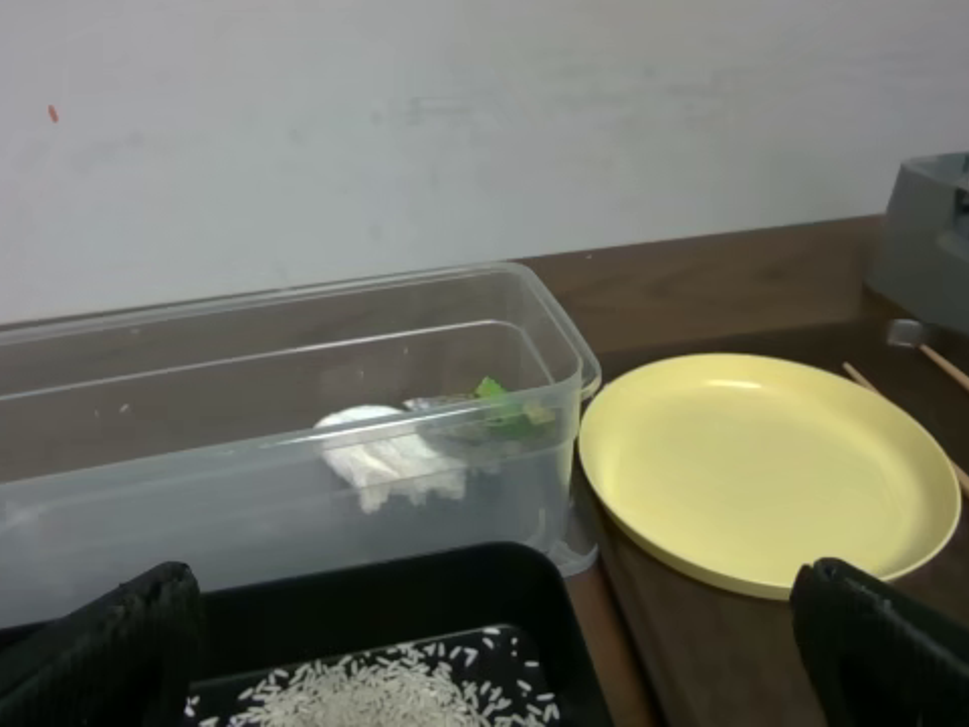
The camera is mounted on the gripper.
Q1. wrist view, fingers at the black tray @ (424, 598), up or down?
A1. down

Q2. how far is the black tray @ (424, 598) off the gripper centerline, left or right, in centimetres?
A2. left: 2.8 centimeters

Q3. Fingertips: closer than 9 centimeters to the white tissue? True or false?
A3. false

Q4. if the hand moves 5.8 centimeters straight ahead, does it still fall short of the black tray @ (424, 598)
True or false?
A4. true

